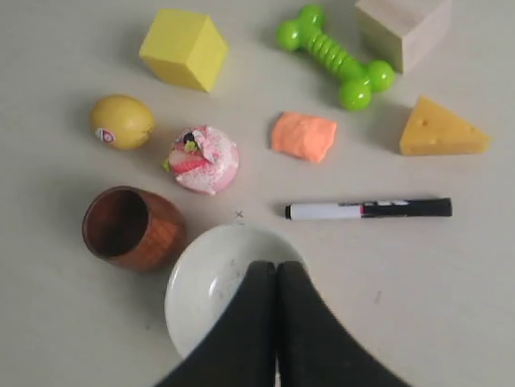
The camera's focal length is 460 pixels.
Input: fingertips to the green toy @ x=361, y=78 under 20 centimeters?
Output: Nope
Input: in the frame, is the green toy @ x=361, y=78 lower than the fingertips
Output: Nope
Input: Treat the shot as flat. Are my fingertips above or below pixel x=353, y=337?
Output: Above
